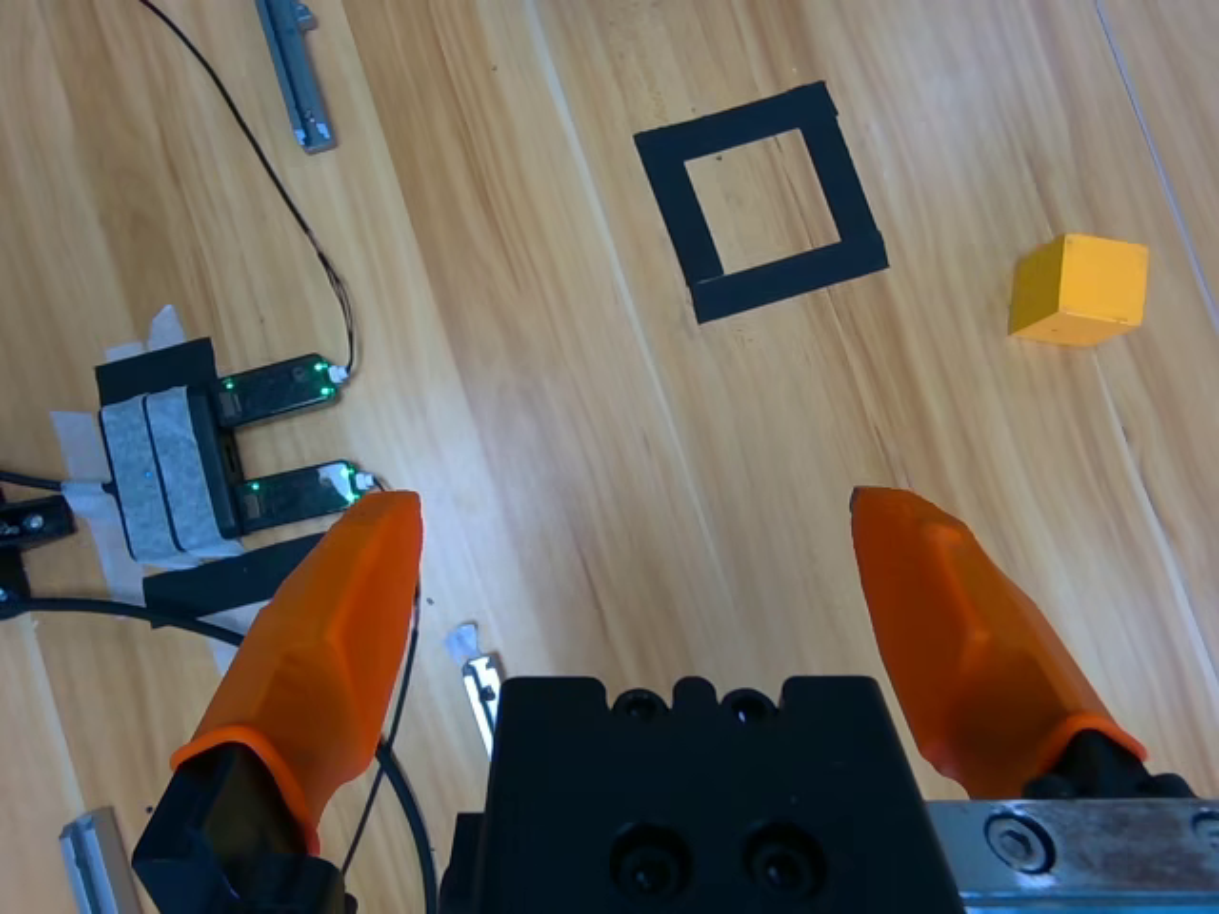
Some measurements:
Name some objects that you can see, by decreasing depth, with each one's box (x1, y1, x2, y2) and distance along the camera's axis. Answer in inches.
- black square tape outline: [634, 82, 888, 324], 14.7 in
- yellow cube: [1009, 234, 1149, 347], 13.3 in

